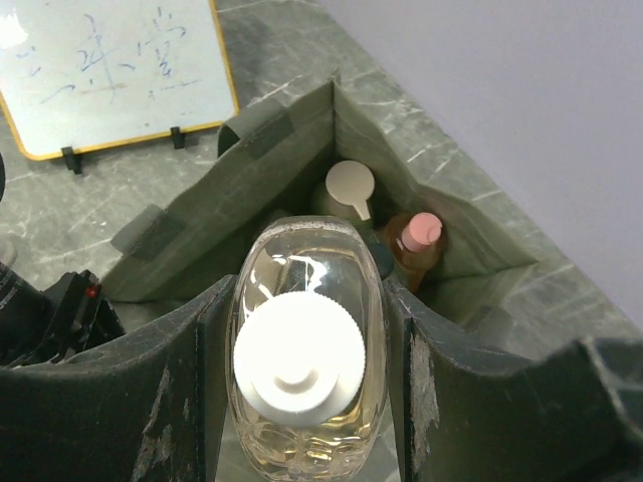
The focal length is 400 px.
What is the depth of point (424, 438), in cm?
8.6
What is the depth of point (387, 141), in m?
0.31
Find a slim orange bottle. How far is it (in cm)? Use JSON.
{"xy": [412, 235], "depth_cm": 35.9}
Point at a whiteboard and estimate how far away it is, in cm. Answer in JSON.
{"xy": [98, 74], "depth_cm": 52.9}
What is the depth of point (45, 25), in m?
0.50
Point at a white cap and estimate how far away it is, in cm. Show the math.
Location: (299, 353)
Opposite edges: (298, 292), (298, 426)
Size in pixels = 426 - 292 = 134 px
Physical size ~ 3.3 cm
Distance = focal length * physical size / size in pixels = 400 * 3.3 / 134 = 9.9 cm
